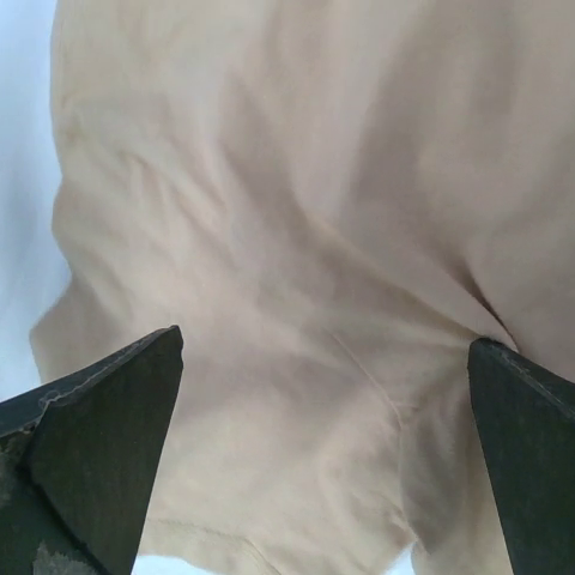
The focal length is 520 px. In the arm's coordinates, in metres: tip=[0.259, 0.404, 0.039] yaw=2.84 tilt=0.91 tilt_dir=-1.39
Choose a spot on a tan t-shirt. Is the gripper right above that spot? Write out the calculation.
Tan t-shirt: pixel (381, 180)
Spot straight below the gripper: (361, 334)
Offset right in the picture ≈ 0.008 m
Offset up in the picture ≈ 0.050 m
Picture right, in the arm's axes = (cos(yaw), sin(yaw)) = (cos(2.84), sin(2.84)) = (-0.955, 0.297)
Picture up, in the arm's axes = (-sin(yaw), cos(yaw)) = (-0.297, -0.955)
Move = offset right * picture right + offset up * picture up = 0.008 * (-0.955, 0.297) + 0.050 * (-0.297, -0.955) = (-0.022, -0.045) m
New position = tip + move = (0.259, 0.404) + (-0.022, -0.045) = (0.237, 0.359) m
Length of the move = sqrt((-0.022)^2 + (-0.045)^2) = 0.050 m
Lined up (within 0.02 m)? 0.050 >= 0.02, so no
